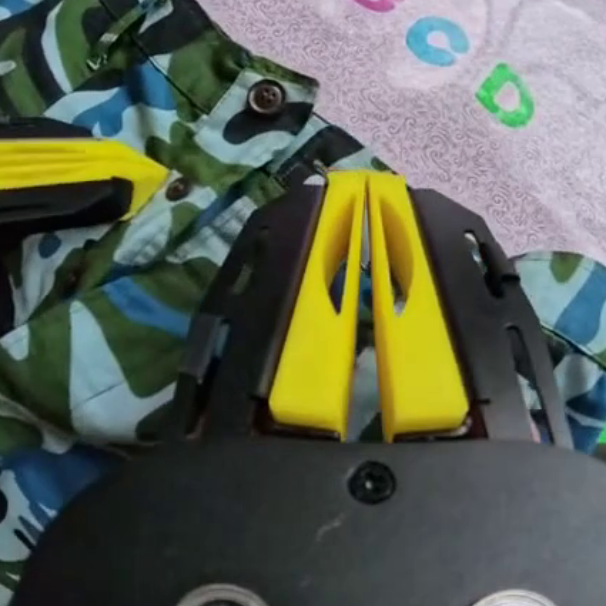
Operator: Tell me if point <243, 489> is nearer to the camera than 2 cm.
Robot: no
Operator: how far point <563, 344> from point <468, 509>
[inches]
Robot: 6.3 in
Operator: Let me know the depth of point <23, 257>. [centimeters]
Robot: 22.5 cm
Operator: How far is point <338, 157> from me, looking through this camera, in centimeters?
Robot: 22.8 cm
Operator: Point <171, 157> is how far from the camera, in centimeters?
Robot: 22.7 cm
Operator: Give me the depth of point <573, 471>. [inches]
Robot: 1.9 in
